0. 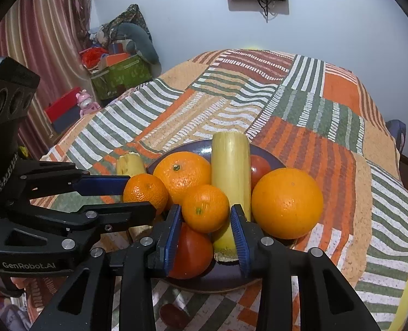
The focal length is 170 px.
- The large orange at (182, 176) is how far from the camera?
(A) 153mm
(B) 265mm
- (A)
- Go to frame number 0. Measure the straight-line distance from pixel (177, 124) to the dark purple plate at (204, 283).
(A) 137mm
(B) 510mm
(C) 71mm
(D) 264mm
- (D)
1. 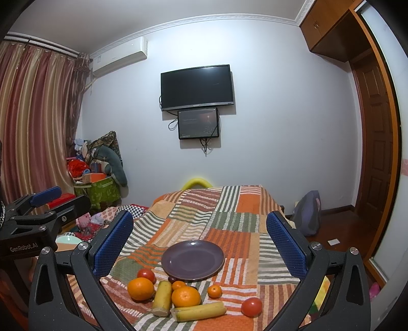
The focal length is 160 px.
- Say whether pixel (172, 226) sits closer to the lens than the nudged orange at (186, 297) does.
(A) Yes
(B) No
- (B)
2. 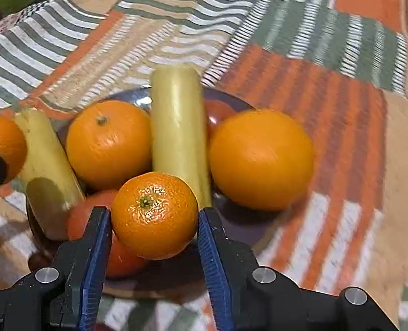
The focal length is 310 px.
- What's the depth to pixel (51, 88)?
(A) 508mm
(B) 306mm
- (B)
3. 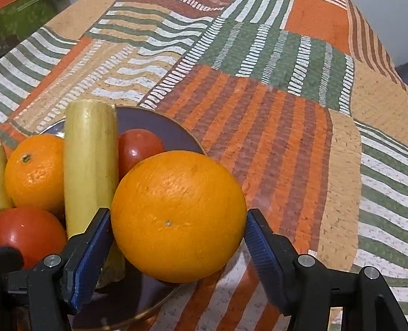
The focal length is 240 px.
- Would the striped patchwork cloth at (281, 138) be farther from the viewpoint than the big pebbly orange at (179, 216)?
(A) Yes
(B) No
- (A)
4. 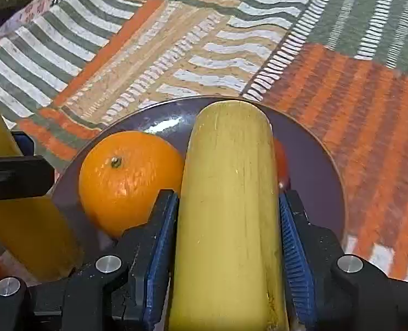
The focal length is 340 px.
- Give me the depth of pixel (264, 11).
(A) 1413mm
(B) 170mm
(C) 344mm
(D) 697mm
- (C)
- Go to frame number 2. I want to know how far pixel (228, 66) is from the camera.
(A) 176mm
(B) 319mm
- (B)
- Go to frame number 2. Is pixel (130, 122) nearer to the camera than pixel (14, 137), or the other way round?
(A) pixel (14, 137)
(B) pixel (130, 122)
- (A)
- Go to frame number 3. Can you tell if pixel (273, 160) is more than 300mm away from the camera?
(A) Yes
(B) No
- (B)
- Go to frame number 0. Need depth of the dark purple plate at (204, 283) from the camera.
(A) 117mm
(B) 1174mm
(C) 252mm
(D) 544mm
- (A)
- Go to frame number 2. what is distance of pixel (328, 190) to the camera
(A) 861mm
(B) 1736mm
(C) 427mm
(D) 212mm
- (D)
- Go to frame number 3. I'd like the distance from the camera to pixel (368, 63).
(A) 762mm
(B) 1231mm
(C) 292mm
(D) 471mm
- (C)
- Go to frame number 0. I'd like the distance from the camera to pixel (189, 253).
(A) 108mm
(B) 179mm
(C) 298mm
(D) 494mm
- (A)
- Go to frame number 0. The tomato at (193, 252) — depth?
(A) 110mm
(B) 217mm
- (A)
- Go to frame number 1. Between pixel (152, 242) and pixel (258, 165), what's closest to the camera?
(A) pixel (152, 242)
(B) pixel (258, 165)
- (A)
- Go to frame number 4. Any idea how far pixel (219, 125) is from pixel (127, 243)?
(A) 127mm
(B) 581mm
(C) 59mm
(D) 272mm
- (C)
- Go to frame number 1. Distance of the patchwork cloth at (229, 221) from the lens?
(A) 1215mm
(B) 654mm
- (B)
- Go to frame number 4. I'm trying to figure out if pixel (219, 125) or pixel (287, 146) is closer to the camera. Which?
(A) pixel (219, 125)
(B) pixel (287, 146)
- (A)
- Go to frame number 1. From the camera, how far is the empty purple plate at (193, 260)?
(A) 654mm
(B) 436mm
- (B)
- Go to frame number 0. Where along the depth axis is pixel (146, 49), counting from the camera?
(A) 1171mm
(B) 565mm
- (A)
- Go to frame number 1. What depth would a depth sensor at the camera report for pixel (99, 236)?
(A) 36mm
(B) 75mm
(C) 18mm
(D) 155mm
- (B)
